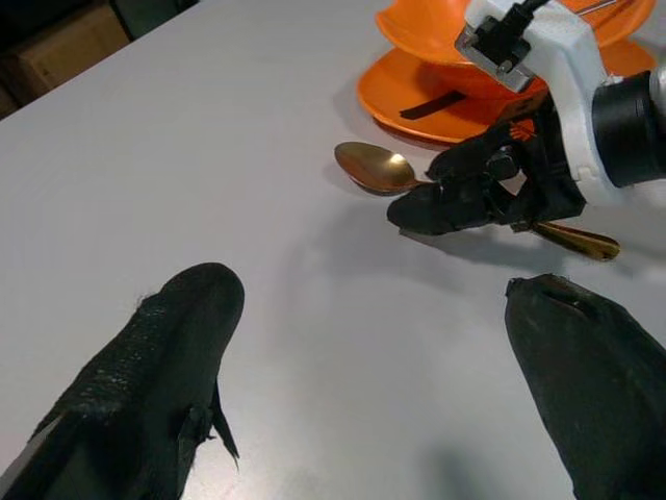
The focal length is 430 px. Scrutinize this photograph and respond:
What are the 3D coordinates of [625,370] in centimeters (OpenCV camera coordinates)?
(4.4, 1.9, 6.6)

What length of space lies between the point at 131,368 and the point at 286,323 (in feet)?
0.602

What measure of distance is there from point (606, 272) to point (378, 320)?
12.4 cm

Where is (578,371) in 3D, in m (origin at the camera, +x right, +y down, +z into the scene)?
(0.042, 0.022, 0.076)

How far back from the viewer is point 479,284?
0.774ft

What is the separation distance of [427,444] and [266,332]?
0.104 metres

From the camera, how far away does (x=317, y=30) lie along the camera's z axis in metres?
0.500

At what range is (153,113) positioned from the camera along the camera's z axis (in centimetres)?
44.5

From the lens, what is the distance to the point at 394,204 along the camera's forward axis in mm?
262

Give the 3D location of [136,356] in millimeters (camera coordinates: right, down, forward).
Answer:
(-31, 16, 64)

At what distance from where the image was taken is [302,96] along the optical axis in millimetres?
405

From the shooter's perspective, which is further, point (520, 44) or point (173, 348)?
point (520, 44)

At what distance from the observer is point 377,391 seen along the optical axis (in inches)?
8.22

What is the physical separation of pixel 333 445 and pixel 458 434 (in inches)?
2.23

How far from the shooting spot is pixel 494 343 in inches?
8.36

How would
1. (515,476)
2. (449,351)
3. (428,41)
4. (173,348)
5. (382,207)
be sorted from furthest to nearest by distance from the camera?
(428,41) → (382,207) → (449,351) → (515,476) → (173,348)

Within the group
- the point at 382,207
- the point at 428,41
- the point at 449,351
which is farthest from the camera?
the point at 428,41

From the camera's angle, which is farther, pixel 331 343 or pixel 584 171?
pixel 331 343

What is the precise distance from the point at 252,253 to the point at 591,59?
0.212 meters

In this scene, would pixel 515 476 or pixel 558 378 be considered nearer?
pixel 558 378

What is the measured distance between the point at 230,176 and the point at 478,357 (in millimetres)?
236

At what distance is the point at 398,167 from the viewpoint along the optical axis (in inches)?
11.72

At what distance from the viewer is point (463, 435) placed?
0.618 ft
